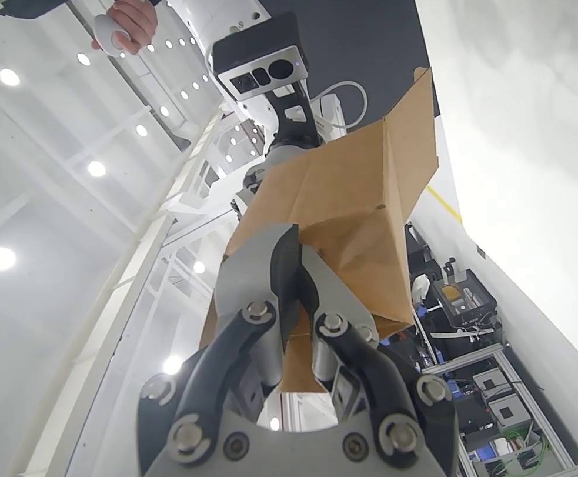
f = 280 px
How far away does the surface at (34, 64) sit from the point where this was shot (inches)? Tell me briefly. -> The surface at (34, 64) appears at a camera distance of 301.4 inches.
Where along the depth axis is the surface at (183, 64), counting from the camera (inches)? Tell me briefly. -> From the viewpoint of this photo, the surface at (183, 64) is 456.4 inches away.
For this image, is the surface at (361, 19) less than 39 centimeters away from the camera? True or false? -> false
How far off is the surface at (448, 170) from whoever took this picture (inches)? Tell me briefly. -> From the viewpoint of this photo, the surface at (448, 170) is 91.3 inches away.
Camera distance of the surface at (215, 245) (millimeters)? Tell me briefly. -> The estimated depth of the surface at (215, 245) from the camera is 9851 millimeters.
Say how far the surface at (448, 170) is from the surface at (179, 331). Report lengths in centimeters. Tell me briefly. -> The Euclidean distance from the surface at (448, 170) to the surface at (179, 331) measures 805.9 centimeters.
